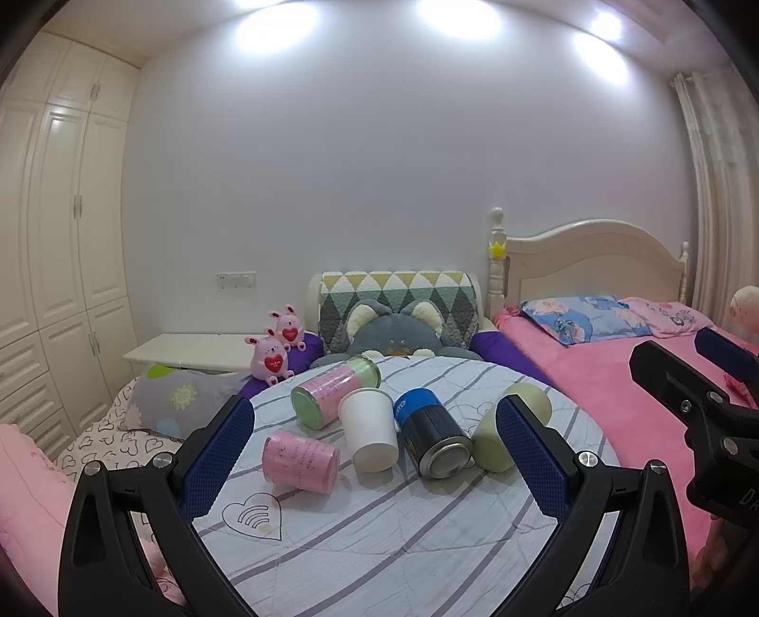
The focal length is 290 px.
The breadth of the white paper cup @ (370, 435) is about 0.058 m.
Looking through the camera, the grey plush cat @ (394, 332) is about 1.041 m away.
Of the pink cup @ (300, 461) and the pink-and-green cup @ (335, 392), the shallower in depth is the pink cup.
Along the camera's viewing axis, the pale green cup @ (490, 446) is 0.271 m out.
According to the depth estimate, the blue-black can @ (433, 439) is 0.275 m from the camera.
